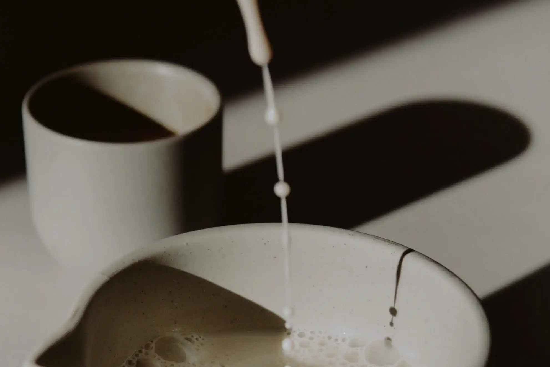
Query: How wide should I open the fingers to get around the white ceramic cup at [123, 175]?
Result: 7.9cm
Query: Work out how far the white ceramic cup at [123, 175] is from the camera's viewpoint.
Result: 52.7cm
